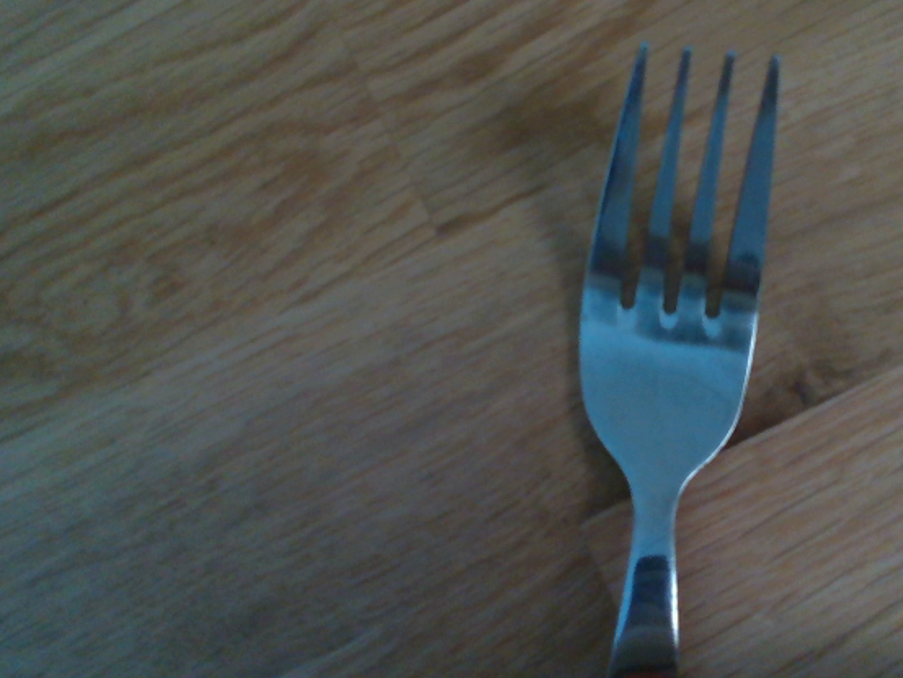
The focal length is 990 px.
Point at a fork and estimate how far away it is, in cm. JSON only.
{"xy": [662, 374], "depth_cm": 15.1}
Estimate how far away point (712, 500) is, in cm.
15.2
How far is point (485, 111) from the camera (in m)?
0.16
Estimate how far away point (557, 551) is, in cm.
15.1
